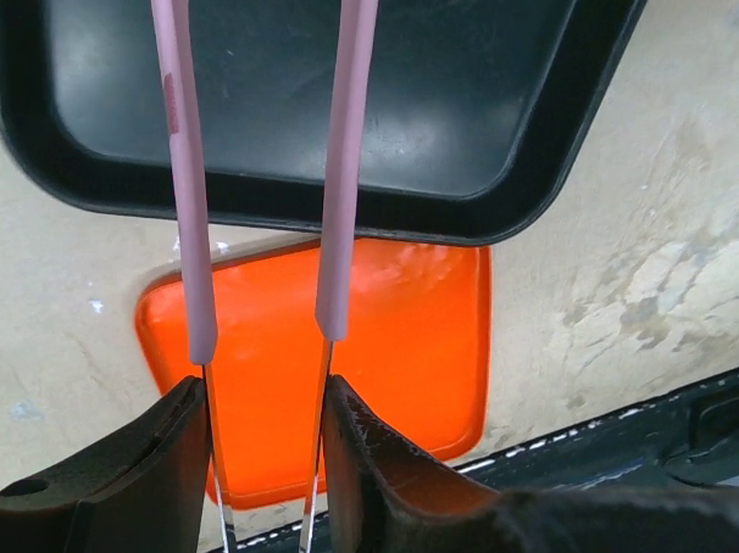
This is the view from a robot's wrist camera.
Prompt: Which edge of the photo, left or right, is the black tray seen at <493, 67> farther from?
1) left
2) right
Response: 1

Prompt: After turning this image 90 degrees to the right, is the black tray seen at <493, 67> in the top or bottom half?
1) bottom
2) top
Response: 1

